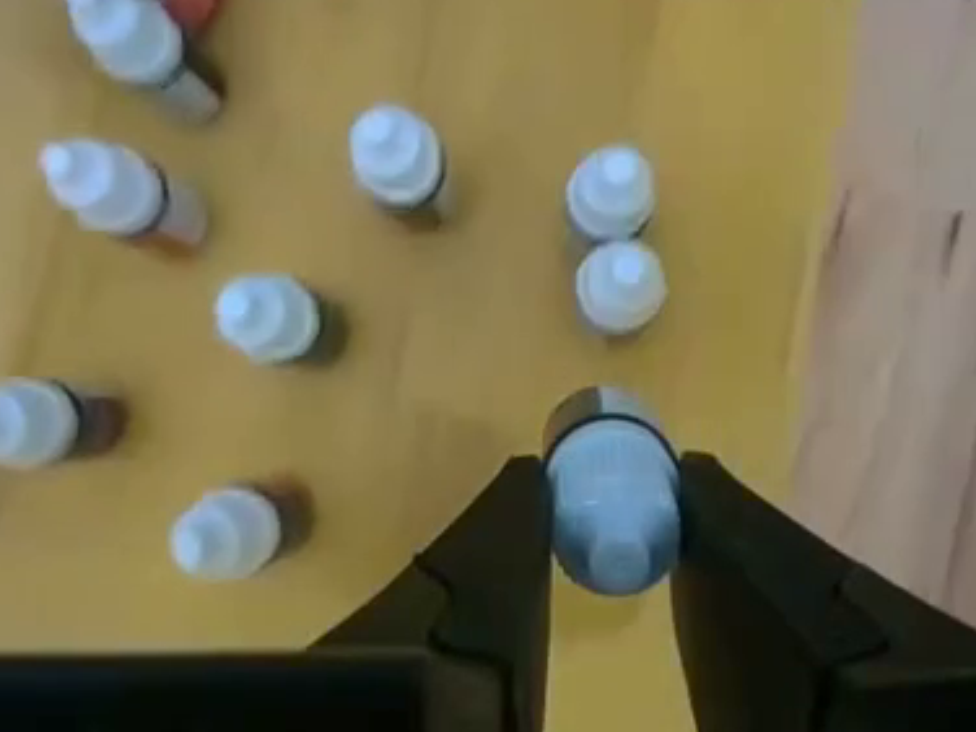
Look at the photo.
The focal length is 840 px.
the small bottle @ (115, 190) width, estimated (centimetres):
1.7
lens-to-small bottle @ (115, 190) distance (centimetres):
16.8
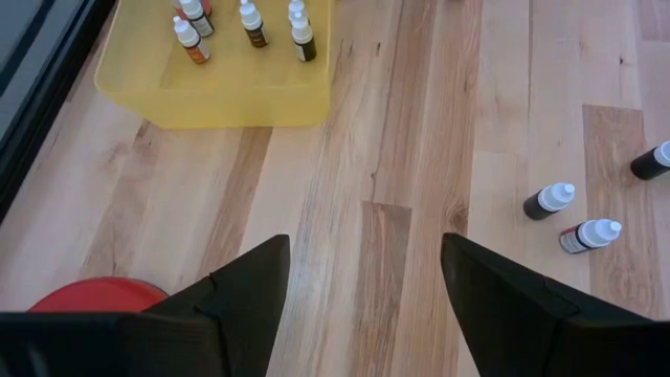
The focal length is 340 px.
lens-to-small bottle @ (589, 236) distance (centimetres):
22.0
